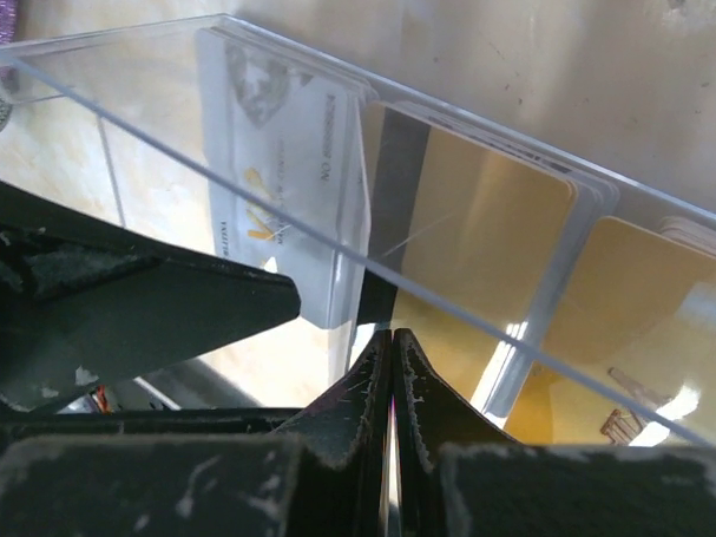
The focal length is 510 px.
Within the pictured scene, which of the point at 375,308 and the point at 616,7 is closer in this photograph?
the point at 616,7

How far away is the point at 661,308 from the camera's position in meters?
0.10

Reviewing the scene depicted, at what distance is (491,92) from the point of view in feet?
0.38

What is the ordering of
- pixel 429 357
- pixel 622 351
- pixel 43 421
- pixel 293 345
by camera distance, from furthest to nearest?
pixel 293 345, pixel 429 357, pixel 622 351, pixel 43 421

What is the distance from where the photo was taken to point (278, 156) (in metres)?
0.15

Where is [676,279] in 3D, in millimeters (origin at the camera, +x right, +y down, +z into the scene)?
(64, 2, 97)

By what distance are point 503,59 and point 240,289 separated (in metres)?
0.09

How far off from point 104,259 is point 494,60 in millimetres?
96

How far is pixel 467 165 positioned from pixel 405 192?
0.73 inches

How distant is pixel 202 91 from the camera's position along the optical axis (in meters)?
0.16

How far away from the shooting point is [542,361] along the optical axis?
0.415 ft

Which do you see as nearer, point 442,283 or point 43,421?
point 43,421

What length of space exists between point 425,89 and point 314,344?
0.12 m

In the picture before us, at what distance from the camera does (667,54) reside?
91mm

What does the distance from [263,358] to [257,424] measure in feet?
0.48

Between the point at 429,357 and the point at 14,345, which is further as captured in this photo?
the point at 429,357

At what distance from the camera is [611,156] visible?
0.11 m

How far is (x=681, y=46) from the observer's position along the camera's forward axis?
8.9 cm

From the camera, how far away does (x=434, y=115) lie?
12.3 centimetres

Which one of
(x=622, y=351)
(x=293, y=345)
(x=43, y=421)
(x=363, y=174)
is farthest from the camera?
(x=293, y=345)

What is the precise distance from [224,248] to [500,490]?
173 millimetres

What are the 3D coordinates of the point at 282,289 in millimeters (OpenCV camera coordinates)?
(-20, 6, 141)

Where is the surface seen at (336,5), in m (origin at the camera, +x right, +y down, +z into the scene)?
(-0.005, -0.066, 0.129)
